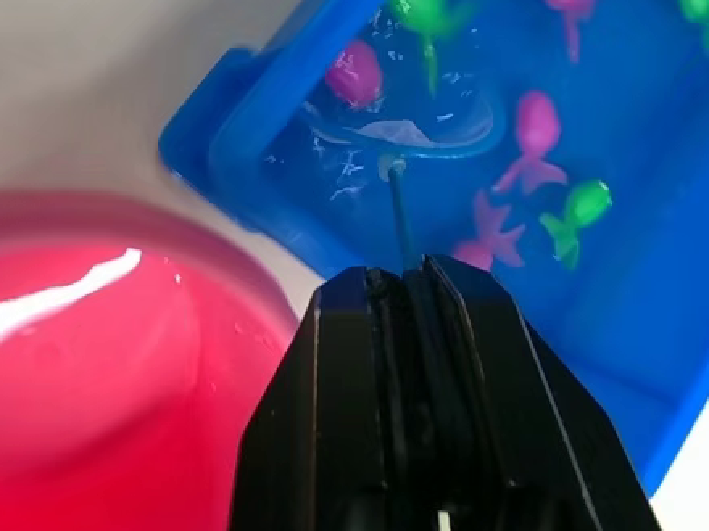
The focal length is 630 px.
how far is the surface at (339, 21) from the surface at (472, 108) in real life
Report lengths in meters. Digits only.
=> 0.08
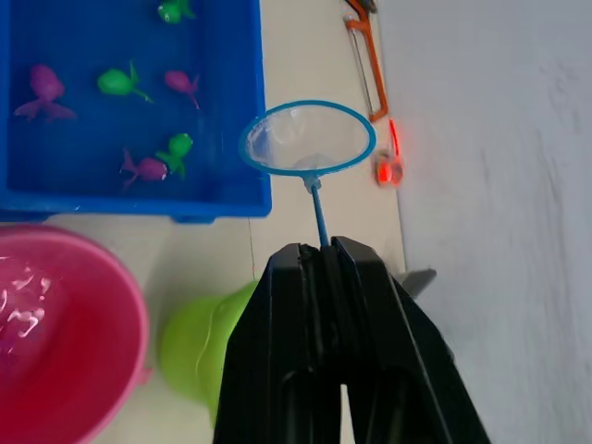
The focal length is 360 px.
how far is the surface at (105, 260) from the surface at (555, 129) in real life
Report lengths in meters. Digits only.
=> 0.61
